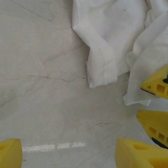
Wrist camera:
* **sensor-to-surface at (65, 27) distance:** 22.4 centimeters
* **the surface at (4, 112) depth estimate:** 19.2 centimeters
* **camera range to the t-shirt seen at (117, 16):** 25.4 centimeters
